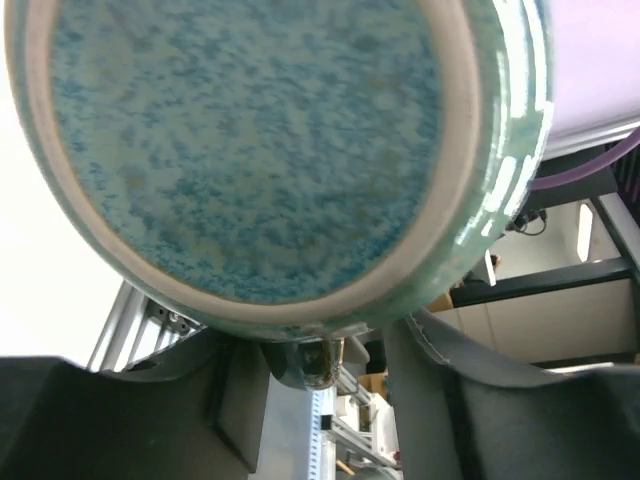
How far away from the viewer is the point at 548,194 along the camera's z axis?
33.34 inches

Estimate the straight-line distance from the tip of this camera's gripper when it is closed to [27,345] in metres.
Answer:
0.320

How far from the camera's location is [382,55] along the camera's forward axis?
5.2 centimetres

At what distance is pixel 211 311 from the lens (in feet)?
0.229

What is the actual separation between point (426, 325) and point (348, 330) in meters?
0.034

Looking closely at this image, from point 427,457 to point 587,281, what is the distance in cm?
443.6

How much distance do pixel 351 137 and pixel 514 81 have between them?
2.3cm

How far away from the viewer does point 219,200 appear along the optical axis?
6.2 cm

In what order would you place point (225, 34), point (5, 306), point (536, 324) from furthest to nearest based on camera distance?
point (536, 324)
point (5, 306)
point (225, 34)

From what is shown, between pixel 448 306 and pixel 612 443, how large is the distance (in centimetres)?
420.7

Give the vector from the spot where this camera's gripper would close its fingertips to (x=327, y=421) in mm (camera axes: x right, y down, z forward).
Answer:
(4, 348, 640)

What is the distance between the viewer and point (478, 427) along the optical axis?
54 mm

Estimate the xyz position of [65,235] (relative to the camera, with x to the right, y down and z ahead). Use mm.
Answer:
(-258, -5, 384)

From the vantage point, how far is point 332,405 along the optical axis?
2.787 ft

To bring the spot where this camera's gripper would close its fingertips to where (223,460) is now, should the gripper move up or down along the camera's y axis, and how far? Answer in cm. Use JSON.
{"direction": "down", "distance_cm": 2.6}

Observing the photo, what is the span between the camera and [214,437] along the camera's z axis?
0.241 feet

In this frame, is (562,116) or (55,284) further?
(562,116)

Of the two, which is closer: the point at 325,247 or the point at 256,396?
the point at 325,247

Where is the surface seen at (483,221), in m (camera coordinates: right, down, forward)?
(0.025, -0.003, 0.060)

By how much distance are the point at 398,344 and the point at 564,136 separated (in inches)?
30.54

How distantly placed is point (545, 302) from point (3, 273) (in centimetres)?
420.6

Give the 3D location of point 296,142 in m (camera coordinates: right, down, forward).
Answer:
(-0.004, -0.014, 0.057)

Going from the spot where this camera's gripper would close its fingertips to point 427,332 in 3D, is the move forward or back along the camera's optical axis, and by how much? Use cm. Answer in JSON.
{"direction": "back", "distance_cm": 5.6}

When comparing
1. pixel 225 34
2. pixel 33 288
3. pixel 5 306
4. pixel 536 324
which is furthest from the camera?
pixel 536 324

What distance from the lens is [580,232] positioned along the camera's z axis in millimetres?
3931

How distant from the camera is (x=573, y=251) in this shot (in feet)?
13.225

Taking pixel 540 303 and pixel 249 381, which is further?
pixel 540 303
